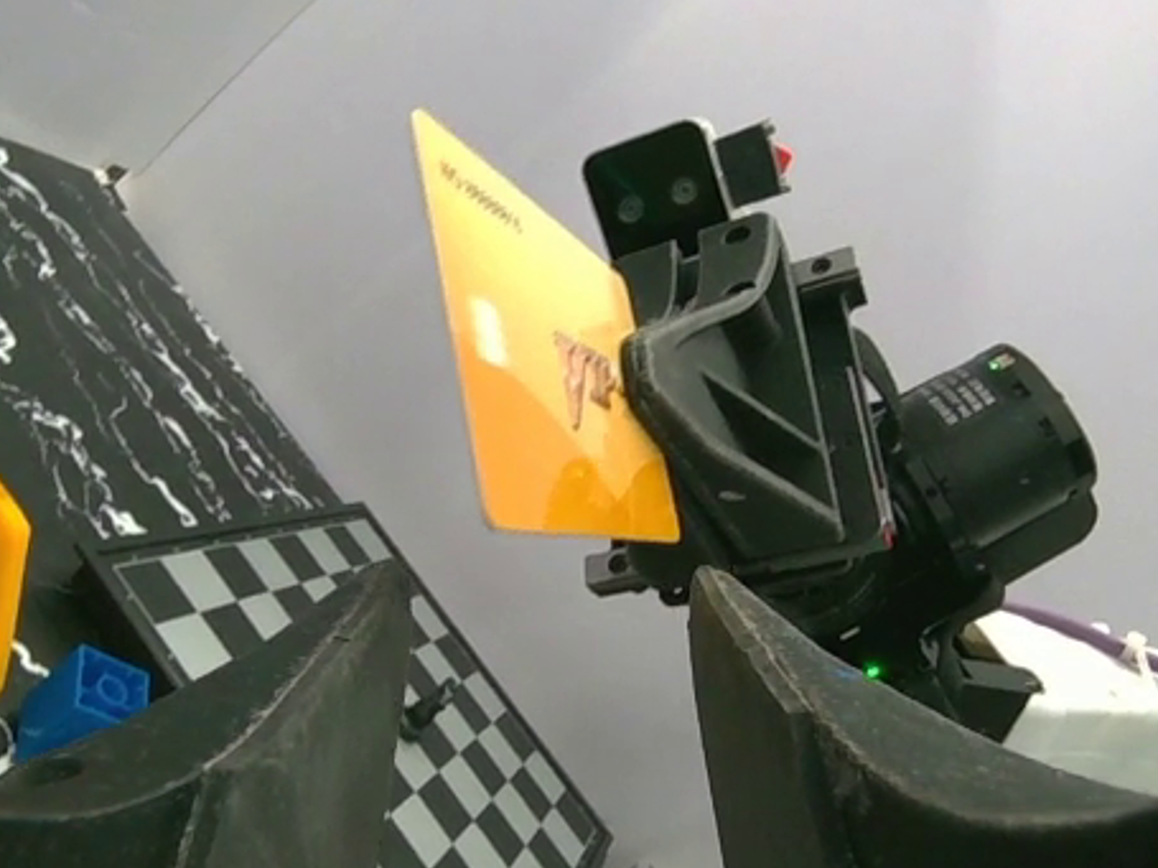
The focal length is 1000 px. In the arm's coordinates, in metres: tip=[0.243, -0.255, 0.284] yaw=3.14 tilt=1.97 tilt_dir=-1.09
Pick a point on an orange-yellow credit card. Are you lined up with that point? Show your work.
Orange-yellow credit card: at (540, 316)
Spot straight below the gripper: (546, 593)
Offset right in the image ≈ -0.031 m
Offset up in the image ≈ 0.005 m
Image right, in the arm's axes = (cos(yaw), sin(yaw)) = (cos(3.14), sin(3.14)) = (-1.000, 0.002)
Image up, in the arm's axes = (-sin(yaw), cos(yaw)) = (-0.002, -1.000)
Move = offset right · image right + offset up · image up = -0.031 · (-1.000, 0.002) + 0.005 · (-0.002, -1.000) = (0.031, -0.005) m
New position = tip + move = (0.243, -0.255) + (0.031, -0.005) = (0.274, -0.260) m
Distance to move = √(0.031² + (-0.005)²) = 0.031 m
Lined up (within 0.02 m)? 0.031 ≥ 0.02, so no
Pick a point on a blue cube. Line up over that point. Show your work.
Blue cube: at (95, 691)
Spot straight below the gripper: (546, 593)
Offset right in the image ≈ -0.022 m
Offset up in the image ≈ 0.216 m, ignoring height (the point only appears below the landing spot because of the viewpoint)
Image right, in the arm's axes = (cos(yaw), sin(yaw)) = (cos(3.14), sin(3.14)) = (-1.000, 0.002)
Image up, in the arm's axes = (-sin(yaw), cos(yaw)) = (-0.002, -1.000)
Move = offset right · image right + offset up · image up = -0.022 · (-1.000, 0.002) + 0.216 · (-0.002, -1.000) = (0.022, -0.216) m
New position = tip + move = (0.243, -0.255) + (0.022, -0.216) = (0.265, -0.471) m
Distance to move = √(0.022² + (-0.216)²) = 0.217 m
Already lined up (within 0.02 m)? 0.217 ≥ 0.02, so no
